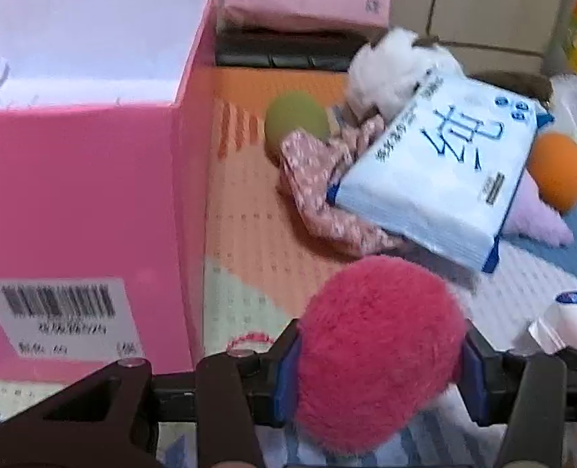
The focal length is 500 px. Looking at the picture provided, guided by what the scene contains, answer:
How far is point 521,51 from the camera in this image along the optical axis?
1103mm

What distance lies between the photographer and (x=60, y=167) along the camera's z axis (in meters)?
0.115

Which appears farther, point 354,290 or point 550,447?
point 354,290

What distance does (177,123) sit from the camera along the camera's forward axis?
0.375 feet

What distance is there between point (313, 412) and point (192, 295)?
0.183 ft

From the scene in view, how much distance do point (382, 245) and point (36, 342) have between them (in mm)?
151

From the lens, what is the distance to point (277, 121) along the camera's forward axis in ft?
0.942

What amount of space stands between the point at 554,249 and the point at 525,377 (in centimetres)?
19.3

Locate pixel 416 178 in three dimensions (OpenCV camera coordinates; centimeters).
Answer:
(5.9, -2.6, 22.6)

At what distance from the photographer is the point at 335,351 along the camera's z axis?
129 mm

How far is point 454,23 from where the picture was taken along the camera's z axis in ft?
3.437

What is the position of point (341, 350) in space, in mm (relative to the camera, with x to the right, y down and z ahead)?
(14, 31, 129)

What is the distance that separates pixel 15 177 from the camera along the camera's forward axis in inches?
4.50

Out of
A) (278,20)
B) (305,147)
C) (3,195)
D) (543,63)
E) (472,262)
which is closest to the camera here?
(3,195)

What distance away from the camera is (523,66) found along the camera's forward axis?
112.9 centimetres

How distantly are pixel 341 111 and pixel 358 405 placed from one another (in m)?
0.285

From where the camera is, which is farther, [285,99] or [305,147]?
[285,99]

